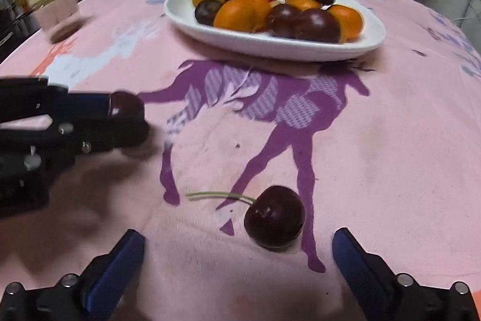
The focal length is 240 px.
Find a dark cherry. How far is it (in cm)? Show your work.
Position in the image: (274, 221)
Endpoints: (254, 240), (298, 197)
Apparent size = sqrt((298 - 254)**2 + (240 - 197)**2) = 62 px
True size ~ 2.7 cm
Distance = focal length * true size / apparent size = 240 * 2.7 / 62 = 10.5 cm
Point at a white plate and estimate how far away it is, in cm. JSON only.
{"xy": [179, 6], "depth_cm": 22.5}
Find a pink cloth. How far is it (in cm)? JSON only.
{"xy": [400, 145], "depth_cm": 14.3}
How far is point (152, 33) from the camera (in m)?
0.230
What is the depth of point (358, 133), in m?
0.149
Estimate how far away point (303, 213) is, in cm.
10.3
